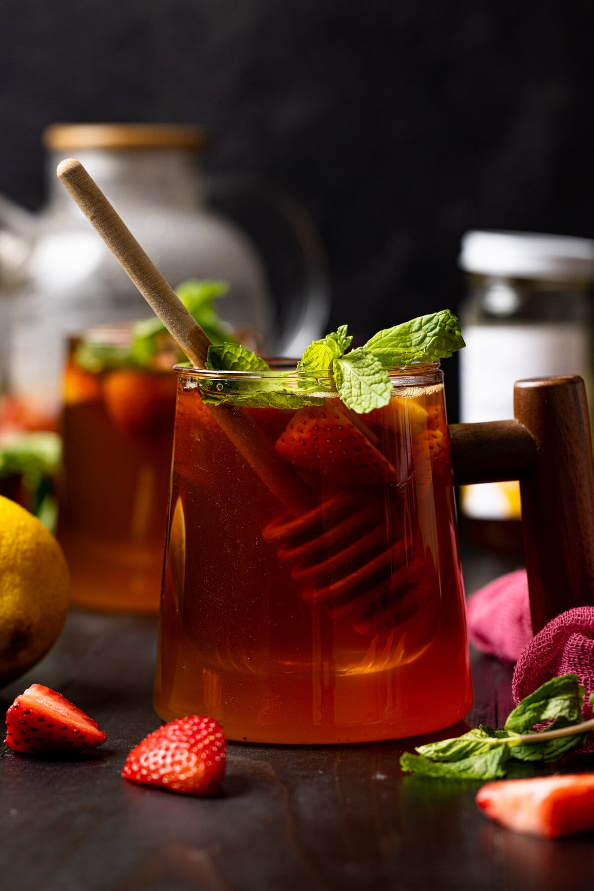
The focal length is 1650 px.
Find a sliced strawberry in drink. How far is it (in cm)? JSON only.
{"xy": [333, 447], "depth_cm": 43.5}
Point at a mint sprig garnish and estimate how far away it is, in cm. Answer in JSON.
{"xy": [340, 365], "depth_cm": 43.4}
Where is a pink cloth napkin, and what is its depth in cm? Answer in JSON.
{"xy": [500, 617], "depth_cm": 53.2}
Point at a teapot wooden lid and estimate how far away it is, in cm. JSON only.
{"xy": [122, 136], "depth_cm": 73.0}
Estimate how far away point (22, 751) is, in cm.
44.5
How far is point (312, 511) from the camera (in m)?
0.437
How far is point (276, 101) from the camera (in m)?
0.870
